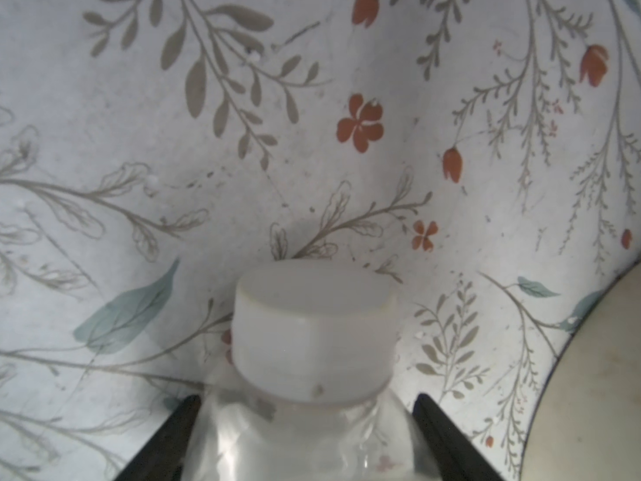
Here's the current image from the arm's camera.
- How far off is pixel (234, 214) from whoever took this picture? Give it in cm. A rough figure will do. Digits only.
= 9
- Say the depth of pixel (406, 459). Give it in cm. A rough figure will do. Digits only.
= 7
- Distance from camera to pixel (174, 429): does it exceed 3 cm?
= Yes.
